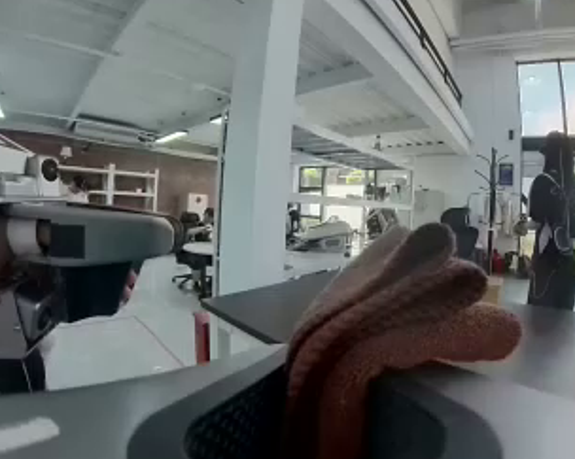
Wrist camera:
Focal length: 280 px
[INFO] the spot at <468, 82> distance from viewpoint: 4.9 meters
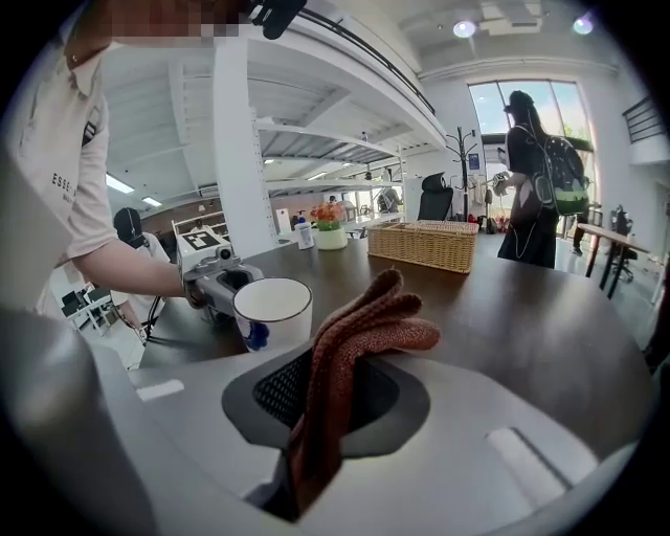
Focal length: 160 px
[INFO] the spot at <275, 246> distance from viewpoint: 1.0 meters
